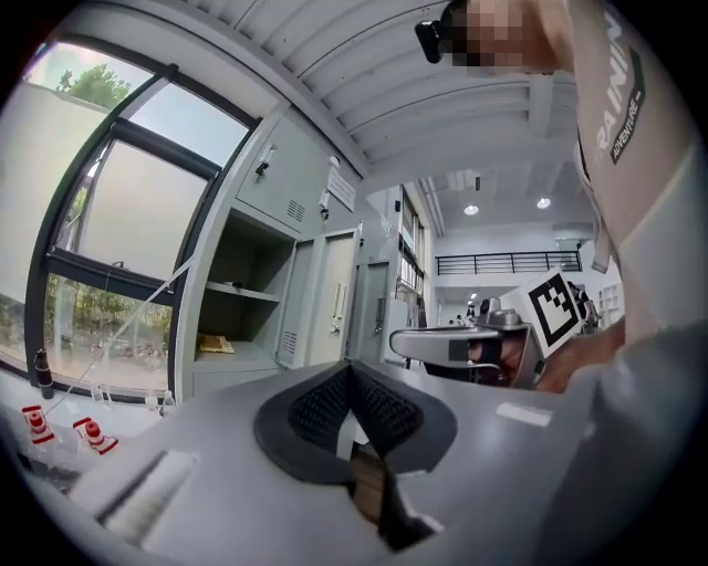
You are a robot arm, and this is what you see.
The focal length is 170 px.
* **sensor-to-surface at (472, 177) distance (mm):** 4079
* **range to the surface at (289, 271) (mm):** 546
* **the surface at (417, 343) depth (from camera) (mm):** 150
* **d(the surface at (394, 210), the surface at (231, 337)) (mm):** 2853
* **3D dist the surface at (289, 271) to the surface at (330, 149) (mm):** 1491
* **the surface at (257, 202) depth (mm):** 437
